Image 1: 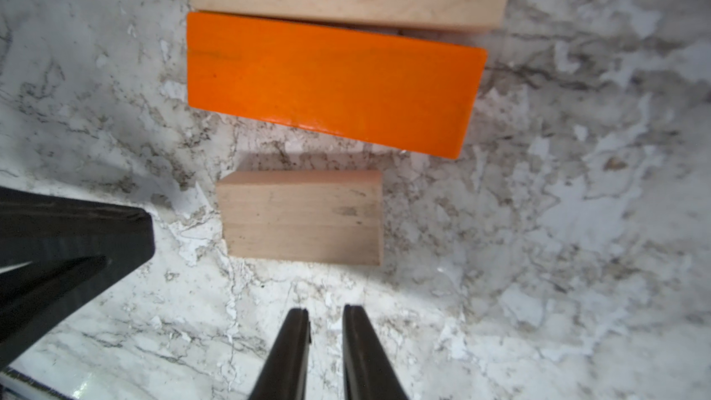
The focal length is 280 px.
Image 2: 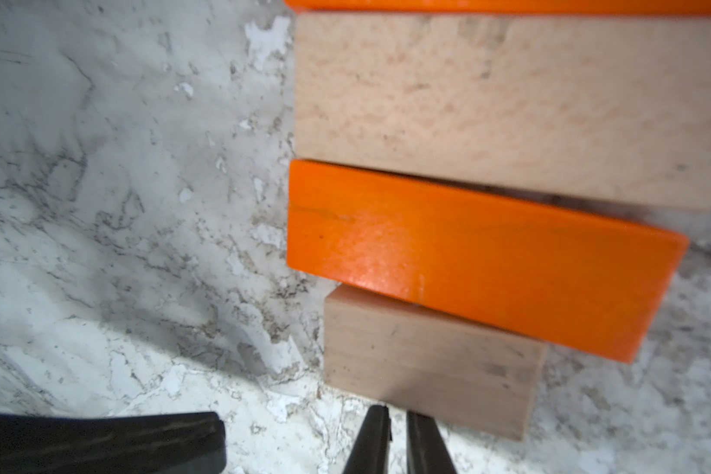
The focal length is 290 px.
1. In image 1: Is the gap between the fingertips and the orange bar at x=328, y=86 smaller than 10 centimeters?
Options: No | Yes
Yes
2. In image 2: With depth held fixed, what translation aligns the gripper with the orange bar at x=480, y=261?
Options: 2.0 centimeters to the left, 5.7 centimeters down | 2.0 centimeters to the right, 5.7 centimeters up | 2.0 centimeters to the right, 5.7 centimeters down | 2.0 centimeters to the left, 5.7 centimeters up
2.0 centimeters to the right, 5.7 centimeters up
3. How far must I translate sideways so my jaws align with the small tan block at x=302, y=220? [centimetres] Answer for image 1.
0.6 centimeters to the left
